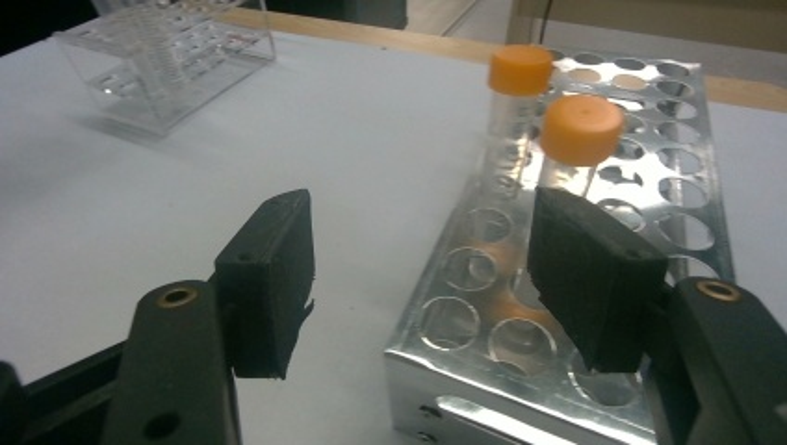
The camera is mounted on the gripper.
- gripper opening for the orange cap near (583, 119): 1.9 cm
